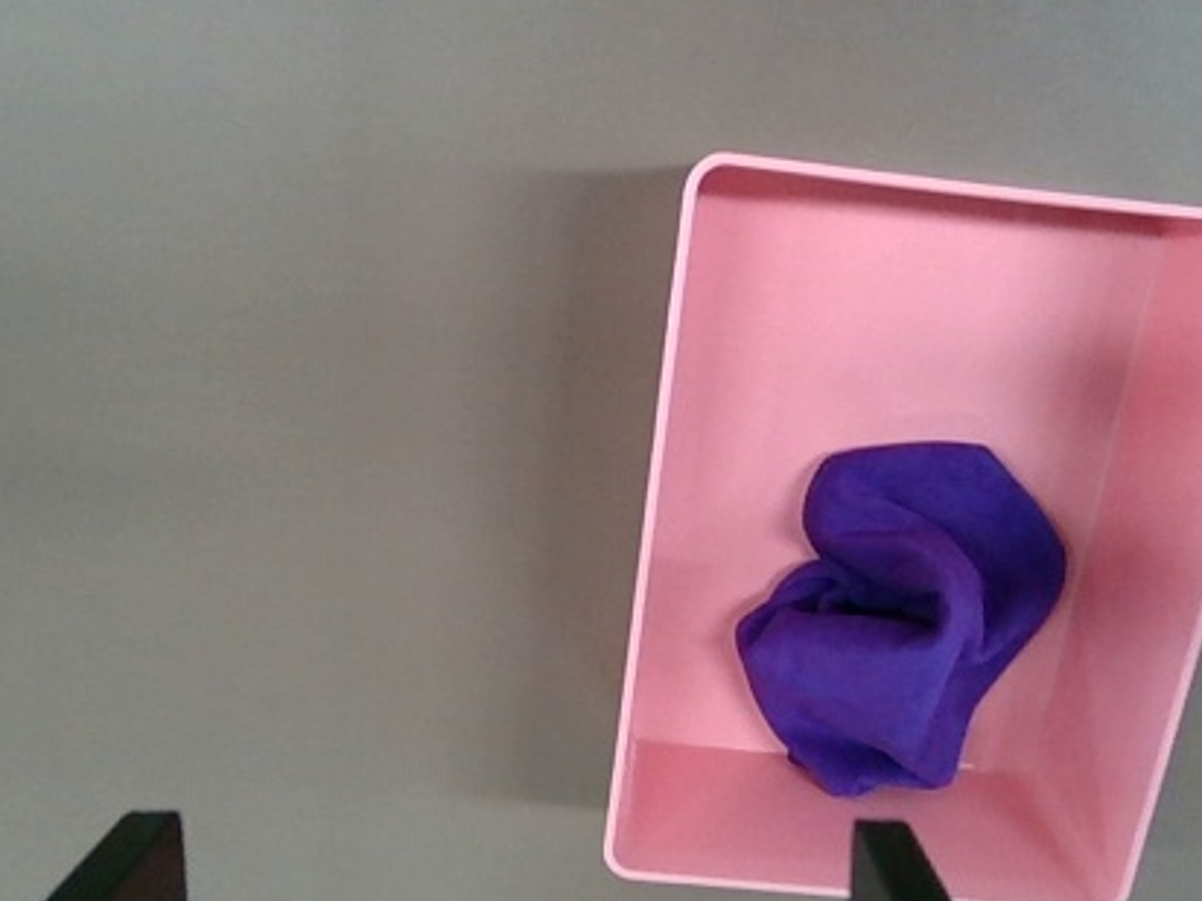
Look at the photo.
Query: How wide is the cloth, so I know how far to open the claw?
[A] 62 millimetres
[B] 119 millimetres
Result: [B] 119 millimetres
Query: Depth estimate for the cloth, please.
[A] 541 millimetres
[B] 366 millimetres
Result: [A] 541 millimetres
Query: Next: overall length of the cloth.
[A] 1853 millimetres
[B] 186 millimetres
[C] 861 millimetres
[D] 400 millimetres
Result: [B] 186 millimetres
